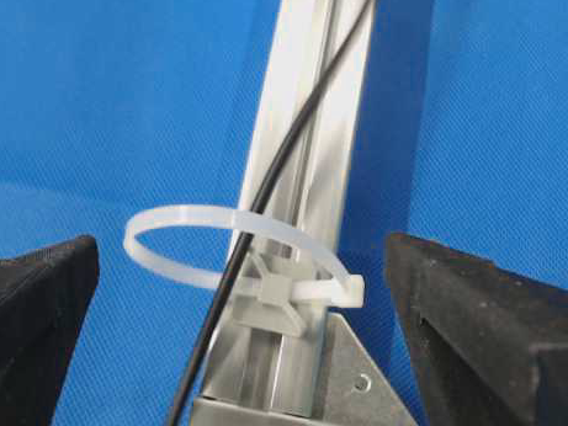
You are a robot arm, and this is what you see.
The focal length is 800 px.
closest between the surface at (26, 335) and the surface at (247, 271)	surface at (26, 335)
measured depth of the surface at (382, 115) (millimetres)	269
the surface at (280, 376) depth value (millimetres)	207
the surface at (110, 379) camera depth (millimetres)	231
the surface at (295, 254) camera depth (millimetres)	220
